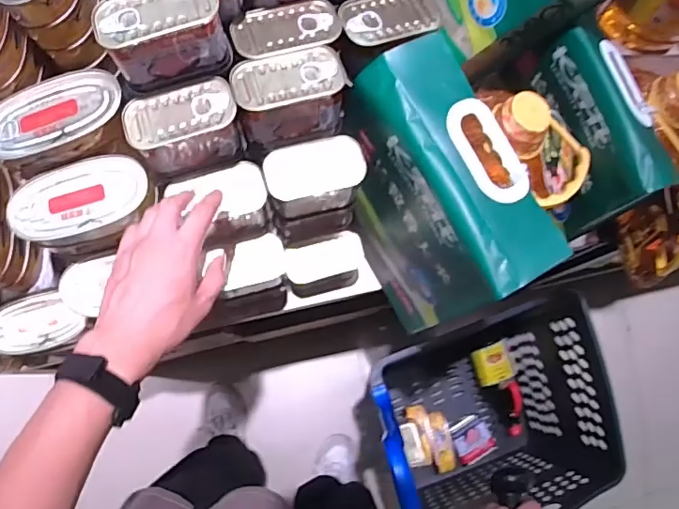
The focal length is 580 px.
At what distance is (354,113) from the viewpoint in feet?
1.83

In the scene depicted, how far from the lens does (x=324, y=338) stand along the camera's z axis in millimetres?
1421

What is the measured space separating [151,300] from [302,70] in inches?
9.43

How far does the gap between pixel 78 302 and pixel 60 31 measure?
291mm

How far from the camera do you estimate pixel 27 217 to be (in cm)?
50.1

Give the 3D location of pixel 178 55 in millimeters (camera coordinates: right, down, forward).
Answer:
(-131, -180, 479)

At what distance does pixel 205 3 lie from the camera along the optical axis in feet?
1.36

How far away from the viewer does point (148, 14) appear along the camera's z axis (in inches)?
16.11

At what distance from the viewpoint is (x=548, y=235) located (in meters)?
0.51

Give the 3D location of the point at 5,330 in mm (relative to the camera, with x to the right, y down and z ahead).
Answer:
(-417, 89, 634)

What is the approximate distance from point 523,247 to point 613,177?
15.8 cm

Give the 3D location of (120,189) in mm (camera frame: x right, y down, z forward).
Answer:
(-207, -67, 528)

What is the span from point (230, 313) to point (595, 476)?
2.593 feet

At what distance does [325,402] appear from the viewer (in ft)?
4.57

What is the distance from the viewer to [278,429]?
1.36 meters

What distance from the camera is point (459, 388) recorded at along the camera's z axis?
1.40 meters
